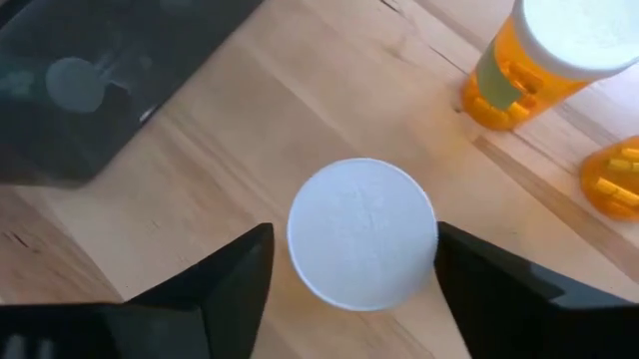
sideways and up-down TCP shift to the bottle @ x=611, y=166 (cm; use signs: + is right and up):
(12.0, 1.0)
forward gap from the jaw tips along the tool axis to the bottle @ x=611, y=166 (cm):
4.4
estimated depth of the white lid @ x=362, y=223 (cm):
9.5
